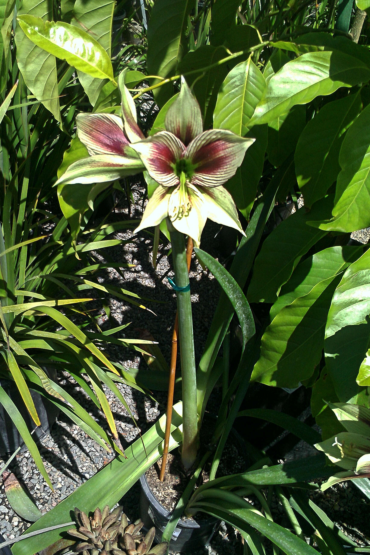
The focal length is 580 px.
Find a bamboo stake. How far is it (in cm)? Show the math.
Pixel: (173, 375)
Opposite edges: (161, 480), (189, 237)
Span in pixels = √((189 − 161)² + (480 − 237)²) = 245 px
Actual span ≈ 37.3 cm
Depth = focal length × actual span ÷ span in pixels = 580 × 37.3 ÷ 245 = 88.3 cm
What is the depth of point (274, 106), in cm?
64.0
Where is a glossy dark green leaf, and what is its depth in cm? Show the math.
Pixel: (323, 146)
Opposite edges: (304, 203), (348, 95)
Span in pixels = √((348 − 304)² + (203 − 95)²) = 117 px
Actual span ≈ 14.2 cm
Depth = focal length × actual span ÷ span in pixels = 580 × 14.2 ÷ 117 = 70.4 cm
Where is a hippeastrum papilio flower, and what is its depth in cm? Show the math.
Pixel: (191, 169)
Opposite edges: (183, 77), (198, 244)
Span in pixels = √((198 − 183)² + (244 − 77)²) = 168 px
Actual span ≈ 17.4 cm
Depth = focal length × actual span ÷ span in pixels = 580 × 17.4 ÷ 168 = 60.1 cm
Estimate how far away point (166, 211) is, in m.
0.60
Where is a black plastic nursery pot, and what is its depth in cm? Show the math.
Pixel: (185, 526)
Opposite edges: (158, 541), (244, 442)
Span in pixels = √((244 − 158)² + (541 − 442)²) = 131 px
Actual span ≈ 22.6 cm
Depth = focal length × actual span ÷ span in pixels = 580 × 22.6 ÷ 131 = 100.1 cm
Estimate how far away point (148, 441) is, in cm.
101.6
